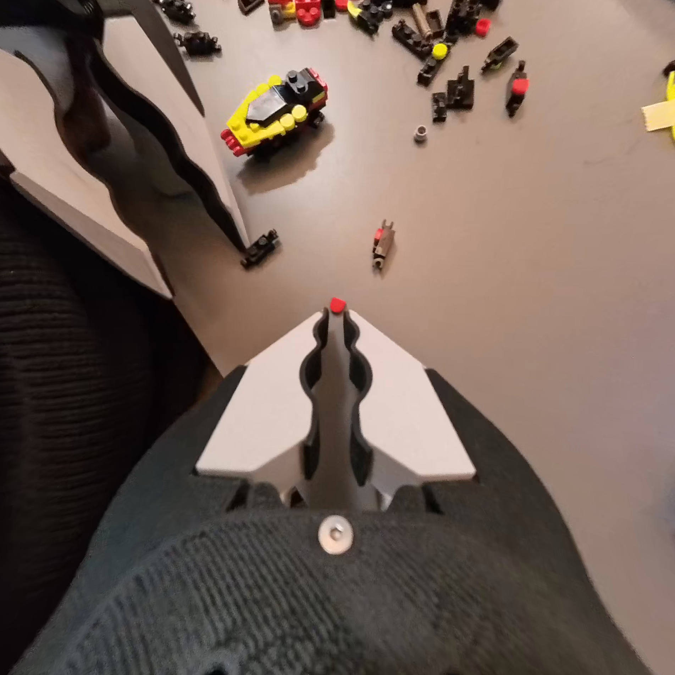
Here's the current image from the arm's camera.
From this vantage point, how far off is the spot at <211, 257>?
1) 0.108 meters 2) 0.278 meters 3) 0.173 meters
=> 3
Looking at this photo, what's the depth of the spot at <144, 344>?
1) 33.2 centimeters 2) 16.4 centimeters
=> 2
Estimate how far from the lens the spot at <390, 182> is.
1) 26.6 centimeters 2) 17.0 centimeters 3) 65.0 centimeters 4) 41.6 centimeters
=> 2
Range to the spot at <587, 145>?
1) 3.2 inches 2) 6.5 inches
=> 2
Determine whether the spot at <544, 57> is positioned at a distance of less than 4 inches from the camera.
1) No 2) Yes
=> 1
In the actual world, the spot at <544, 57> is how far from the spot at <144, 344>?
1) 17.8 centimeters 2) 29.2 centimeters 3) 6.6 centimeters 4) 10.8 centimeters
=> 2
